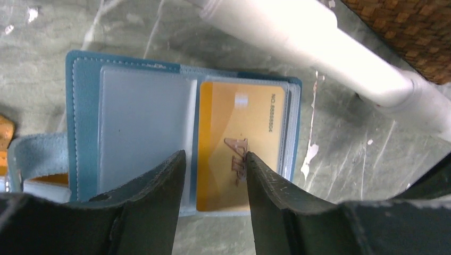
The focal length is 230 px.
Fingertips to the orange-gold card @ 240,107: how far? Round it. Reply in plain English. About 3 cm.
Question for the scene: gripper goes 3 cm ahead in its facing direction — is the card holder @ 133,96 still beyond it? nope
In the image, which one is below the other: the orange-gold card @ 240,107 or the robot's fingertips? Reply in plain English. The robot's fingertips appear below the orange-gold card @ 240,107 in the image.
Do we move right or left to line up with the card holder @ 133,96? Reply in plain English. Easy: left.
